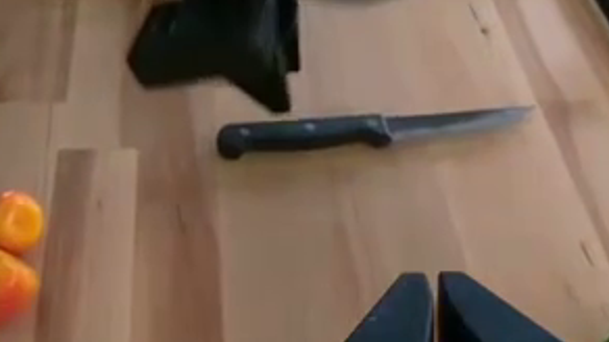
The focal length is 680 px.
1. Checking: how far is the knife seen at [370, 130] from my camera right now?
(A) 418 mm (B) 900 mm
A
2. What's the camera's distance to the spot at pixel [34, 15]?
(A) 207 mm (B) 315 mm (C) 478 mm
C
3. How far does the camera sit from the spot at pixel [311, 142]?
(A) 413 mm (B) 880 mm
A
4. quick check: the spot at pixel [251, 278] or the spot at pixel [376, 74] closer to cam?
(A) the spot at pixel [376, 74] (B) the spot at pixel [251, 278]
B
